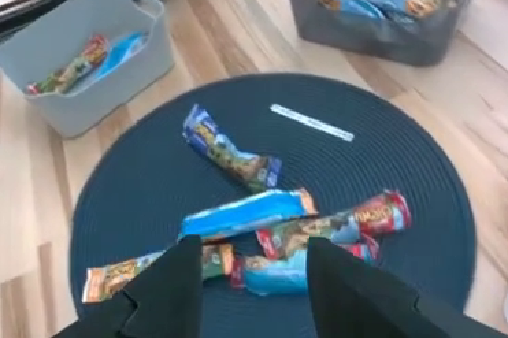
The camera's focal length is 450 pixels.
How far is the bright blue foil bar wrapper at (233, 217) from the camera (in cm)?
42.0
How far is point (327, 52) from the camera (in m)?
0.54
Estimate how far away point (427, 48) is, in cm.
47.3
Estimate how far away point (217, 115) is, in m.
0.52
